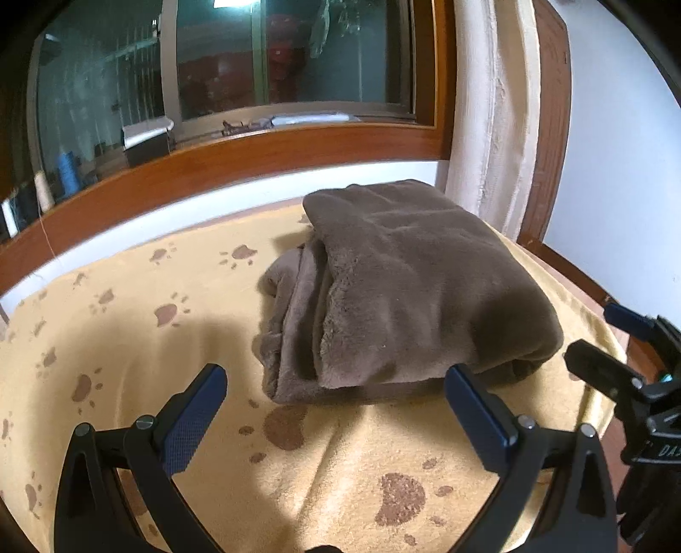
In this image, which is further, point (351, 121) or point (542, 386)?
point (351, 121)

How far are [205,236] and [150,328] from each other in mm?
232

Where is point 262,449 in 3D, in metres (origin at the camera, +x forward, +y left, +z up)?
(0.173, 0.059, -0.125)

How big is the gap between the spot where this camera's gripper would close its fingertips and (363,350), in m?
0.034

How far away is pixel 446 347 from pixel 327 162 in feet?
1.877

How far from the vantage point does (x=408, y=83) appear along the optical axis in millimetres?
597

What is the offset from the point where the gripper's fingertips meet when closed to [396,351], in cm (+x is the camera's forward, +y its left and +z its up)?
(3.3, -3.8, -0.4)

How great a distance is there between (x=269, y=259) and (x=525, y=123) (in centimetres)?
88.7

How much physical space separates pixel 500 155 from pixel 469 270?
78.8cm

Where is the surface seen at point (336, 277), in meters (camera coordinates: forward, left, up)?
(0.193, 0.000, 0.010)

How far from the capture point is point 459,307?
178 mm

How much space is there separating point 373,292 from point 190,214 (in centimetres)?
53.2

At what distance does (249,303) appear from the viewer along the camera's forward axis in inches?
12.10

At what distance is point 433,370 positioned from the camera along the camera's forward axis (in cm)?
16.7

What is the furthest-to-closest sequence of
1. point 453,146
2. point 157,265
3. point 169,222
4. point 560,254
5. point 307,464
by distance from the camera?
point 560,254, point 453,146, point 169,222, point 157,265, point 307,464

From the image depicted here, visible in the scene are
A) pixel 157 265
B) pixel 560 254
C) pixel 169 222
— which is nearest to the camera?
pixel 157 265

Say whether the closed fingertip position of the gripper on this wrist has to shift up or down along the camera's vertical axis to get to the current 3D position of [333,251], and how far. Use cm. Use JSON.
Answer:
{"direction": "up", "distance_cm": 6.7}

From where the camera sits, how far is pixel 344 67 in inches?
19.64

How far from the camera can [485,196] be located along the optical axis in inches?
30.99

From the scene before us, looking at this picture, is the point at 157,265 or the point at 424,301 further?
the point at 157,265

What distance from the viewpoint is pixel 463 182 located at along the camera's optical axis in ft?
2.372

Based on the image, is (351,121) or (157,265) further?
(351,121)

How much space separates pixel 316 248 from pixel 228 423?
7.41 inches

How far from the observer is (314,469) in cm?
16.1

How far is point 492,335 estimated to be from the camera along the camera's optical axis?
0.170m

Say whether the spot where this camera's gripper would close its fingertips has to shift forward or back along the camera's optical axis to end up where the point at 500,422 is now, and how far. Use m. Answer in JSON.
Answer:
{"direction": "back", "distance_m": 0.067}

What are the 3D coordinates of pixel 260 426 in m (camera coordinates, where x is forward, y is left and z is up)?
(0.187, 0.063, -0.111)
